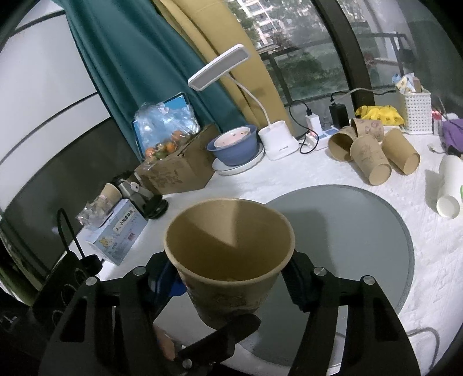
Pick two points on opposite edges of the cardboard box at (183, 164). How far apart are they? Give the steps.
Real size ≈ 13.7 cm
Opposite edges: (176, 150), (198, 189)
Size in the image = √((198 - 176)² + (189 - 150)²) = 45 px
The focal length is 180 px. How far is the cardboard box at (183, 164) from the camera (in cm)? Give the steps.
Depth = focal length × real size / size in the image = 180 × 13.7 / 45 = 54.8 cm
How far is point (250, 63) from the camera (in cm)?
40.9
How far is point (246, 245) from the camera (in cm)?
12.9
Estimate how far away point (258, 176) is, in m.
0.473
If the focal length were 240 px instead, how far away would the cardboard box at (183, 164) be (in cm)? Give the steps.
Depth = focal length × real size / size in the image = 240 × 13.7 / 45 = 73.1 cm
